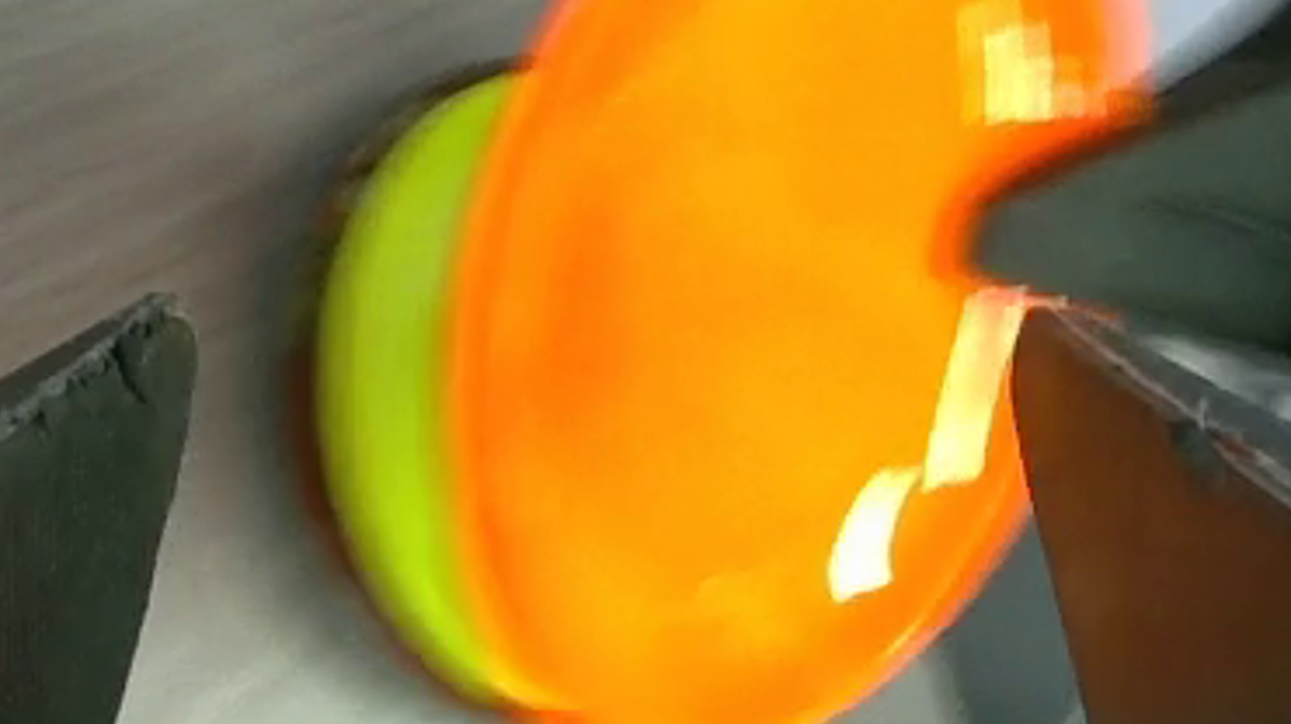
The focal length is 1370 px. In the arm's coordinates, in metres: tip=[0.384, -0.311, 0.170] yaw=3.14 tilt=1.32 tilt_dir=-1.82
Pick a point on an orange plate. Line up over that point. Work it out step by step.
Orange plate: pixel (718, 294)
Spot straight below the gripper: (53, 461)
Error right in the image ≈ 0.054 m
Error up in the image ≈ 0.020 m
Image right, in the arm's axes = (cos(yaw), sin(yaw)) = (cos(3.14), sin(3.14)) = (-1.000, 0.002)
Image up, in the arm's axes = (-sin(yaw), cos(yaw)) = (-0.002, -1.000)
Move = error right * image right + error up * image up = 0.054 * (-1.000, 0.002) + 0.020 * (-0.002, -1.000) = (-0.054, -0.020) m
New position = tip + move = (0.384, -0.311) + (-0.054, -0.020) = (0.330, -0.331) m
Length of the move = sqrt((-0.054)^2 + (-0.020)^2) = 0.058 m
Lined up to begin with (within 0.02 m)? 0.058 >= 0.02, so no
